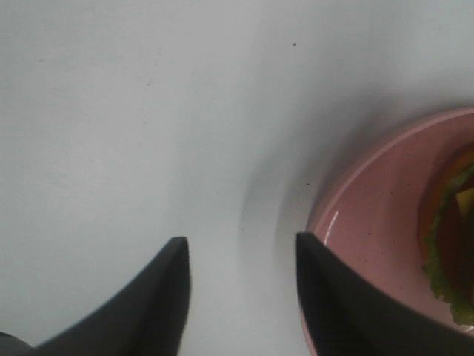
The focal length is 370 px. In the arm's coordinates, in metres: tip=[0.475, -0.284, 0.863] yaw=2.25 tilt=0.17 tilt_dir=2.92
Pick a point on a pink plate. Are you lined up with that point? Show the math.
Pink plate: pixel (355, 174)
Where the gripper would land: (210, 169)
Offset right in the picture: about 0.086 m
Offset up in the picture: about -0.001 m
Picture right, in the arm's axes = (cos(yaw), sin(yaw)) = (cos(2.25), sin(2.25)) = (-0.628, 0.778)
Picture up, in the arm's axes = (-sin(yaw), cos(yaw)) = (-0.778, -0.628)
Move = offset right * picture right + offset up * picture up = 0.086 * (-0.628, 0.778) + (-0.001) * (-0.778, -0.628) = (-0.053, 0.068) m
Target = tip + move = (0.475, -0.284) + (-0.053, 0.068) = (0.422, -0.216) m
Length of the move = sqrt((-0.053)^2 + 0.068^2) = 0.086 m
Lined up (within 0.02 m)? 0.086 >= 0.02, so no
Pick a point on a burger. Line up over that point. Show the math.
Burger: pixel (448, 215)
Where the gripper would land: (210, 169)
Offset right in the picture: about 0.135 m
Offset up in the picture: about -0.022 m
Picture right, in the arm's axes = (cos(yaw), sin(yaw)) = (cos(2.25), sin(2.25)) = (-0.628, 0.778)
Picture up, in the arm's axes = (-sin(yaw), cos(yaw)) = (-0.778, -0.628)
Move = offset right * picture right + offset up * picture up = 0.135 * (-0.628, 0.778) + (-0.022) * (-0.778, -0.628) = (-0.068, 0.119) m
Target = tip + move = (0.475, -0.284) + (-0.068, 0.119) = (0.407, -0.165) m
Length of the move = sqrt((-0.068)^2 + 0.119^2) = 0.137 m
Lined up before the move (within 0.02 m)? 0.137 >= 0.02, so no
